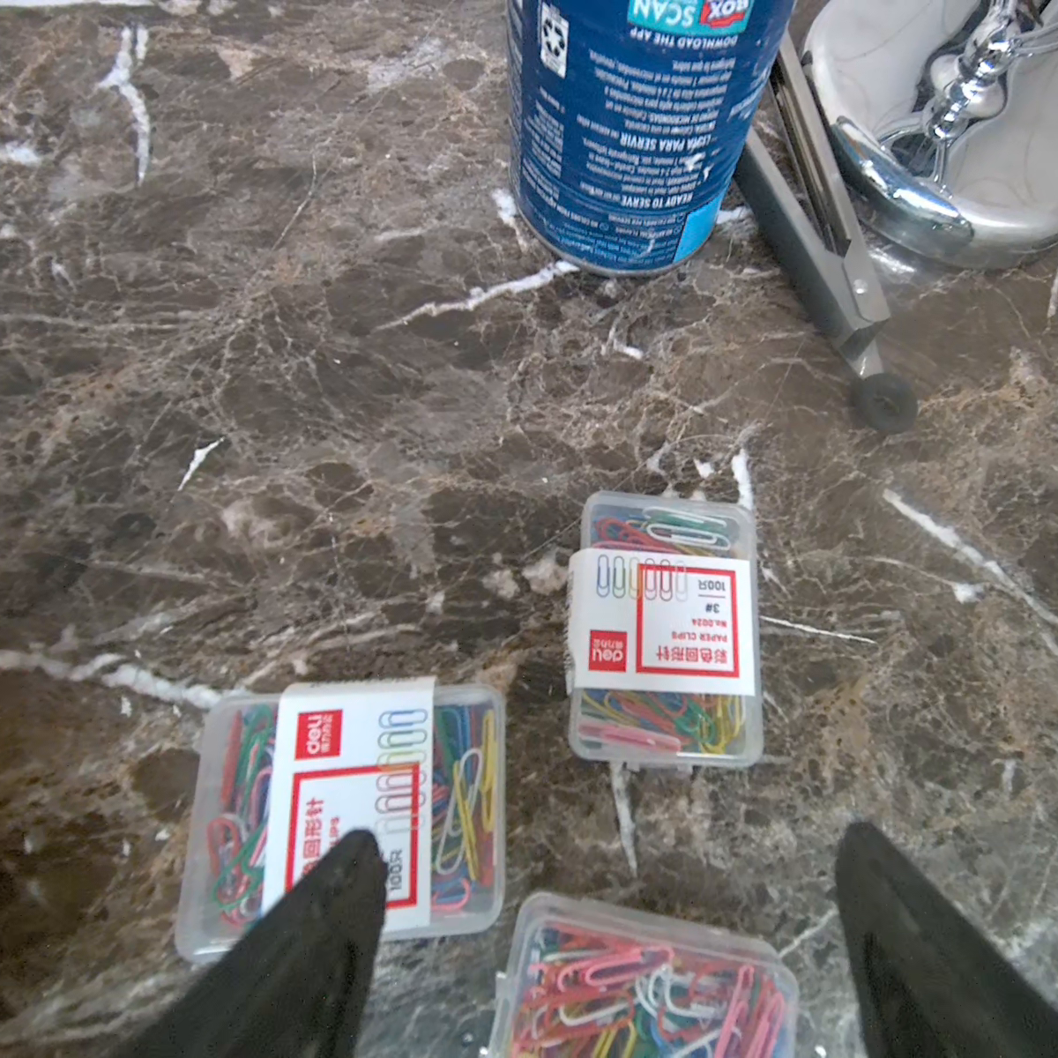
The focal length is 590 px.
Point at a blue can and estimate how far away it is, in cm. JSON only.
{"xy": [633, 78], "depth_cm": 15.8}
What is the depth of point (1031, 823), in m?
0.186
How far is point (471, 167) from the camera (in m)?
0.230
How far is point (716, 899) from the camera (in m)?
0.166
